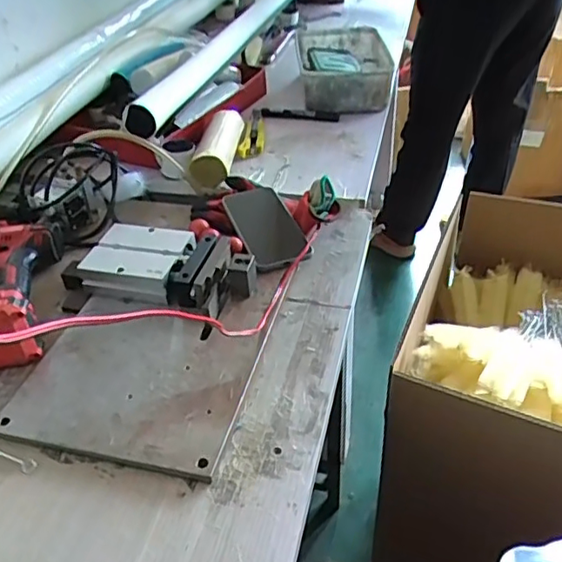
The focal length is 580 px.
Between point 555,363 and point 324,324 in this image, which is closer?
point 324,324

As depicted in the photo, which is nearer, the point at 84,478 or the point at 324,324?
the point at 84,478

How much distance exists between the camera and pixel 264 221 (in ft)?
2.75

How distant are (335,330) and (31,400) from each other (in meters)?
0.32

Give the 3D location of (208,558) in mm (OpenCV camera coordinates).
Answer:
(-56, 216, 450)

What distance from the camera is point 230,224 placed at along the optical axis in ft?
2.61

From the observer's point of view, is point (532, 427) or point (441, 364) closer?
point (532, 427)

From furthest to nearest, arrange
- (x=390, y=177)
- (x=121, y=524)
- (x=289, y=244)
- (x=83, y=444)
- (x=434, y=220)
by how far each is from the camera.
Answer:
(x=434, y=220), (x=390, y=177), (x=289, y=244), (x=83, y=444), (x=121, y=524)

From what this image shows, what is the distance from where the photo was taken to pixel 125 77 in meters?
1.08

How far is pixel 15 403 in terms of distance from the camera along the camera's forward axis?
0.57 meters

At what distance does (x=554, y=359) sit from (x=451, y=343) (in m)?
0.14

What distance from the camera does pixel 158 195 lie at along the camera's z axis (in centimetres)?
88.7

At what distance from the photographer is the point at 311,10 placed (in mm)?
1810

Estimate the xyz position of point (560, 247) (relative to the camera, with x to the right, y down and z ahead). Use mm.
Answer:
(467, -56, 968)

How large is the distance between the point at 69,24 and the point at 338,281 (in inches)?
33.32

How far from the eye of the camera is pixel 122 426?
0.54m

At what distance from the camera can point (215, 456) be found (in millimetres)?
513

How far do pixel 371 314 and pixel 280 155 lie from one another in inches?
32.22

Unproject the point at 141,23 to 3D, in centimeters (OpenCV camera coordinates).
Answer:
(-31.1, -57.4, 129.1)

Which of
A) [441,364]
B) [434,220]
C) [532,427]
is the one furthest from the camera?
[434,220]

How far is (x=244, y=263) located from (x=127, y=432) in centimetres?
22.7

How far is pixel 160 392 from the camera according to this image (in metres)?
0.57

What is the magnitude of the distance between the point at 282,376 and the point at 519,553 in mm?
292
